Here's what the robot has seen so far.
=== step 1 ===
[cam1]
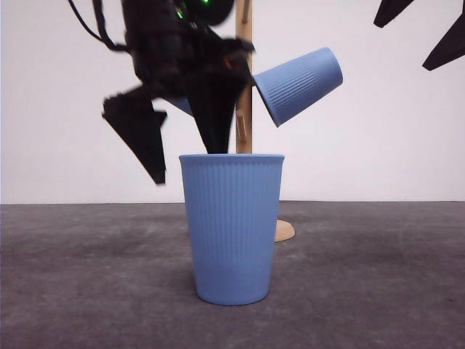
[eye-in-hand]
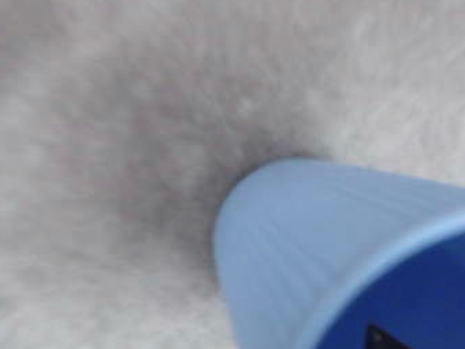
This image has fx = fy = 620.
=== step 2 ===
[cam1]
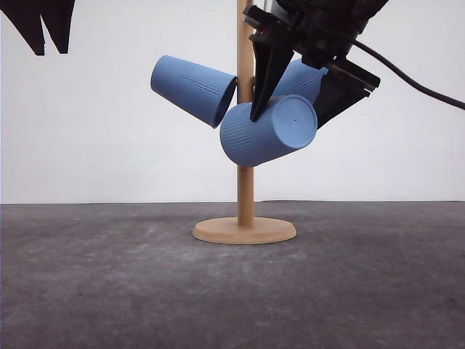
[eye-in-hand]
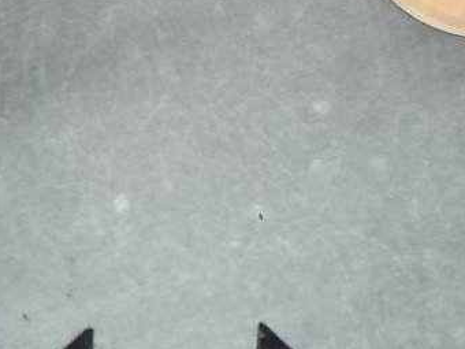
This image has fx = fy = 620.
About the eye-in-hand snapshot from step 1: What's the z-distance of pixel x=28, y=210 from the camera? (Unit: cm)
19.7 cm.
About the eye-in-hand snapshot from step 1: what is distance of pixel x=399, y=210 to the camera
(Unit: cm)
12.0 cm.
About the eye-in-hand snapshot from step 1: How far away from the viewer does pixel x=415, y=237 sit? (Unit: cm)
10.5 cm.
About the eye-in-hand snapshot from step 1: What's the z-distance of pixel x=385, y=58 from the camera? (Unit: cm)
21.8 cm.
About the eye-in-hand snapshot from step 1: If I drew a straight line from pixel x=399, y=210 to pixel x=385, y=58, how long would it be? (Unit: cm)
11.0 cm.
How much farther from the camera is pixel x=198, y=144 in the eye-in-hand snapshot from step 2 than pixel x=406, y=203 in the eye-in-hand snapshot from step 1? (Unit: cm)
23.2 cm.
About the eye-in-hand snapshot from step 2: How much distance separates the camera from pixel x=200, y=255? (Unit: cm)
35.5 cm.
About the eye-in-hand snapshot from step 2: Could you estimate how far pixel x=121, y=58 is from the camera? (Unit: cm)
35.3 cm.
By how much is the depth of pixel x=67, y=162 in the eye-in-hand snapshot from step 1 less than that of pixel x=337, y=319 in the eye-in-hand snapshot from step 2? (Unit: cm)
16.2 cm.
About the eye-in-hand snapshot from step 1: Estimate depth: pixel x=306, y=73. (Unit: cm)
21.2 cm.
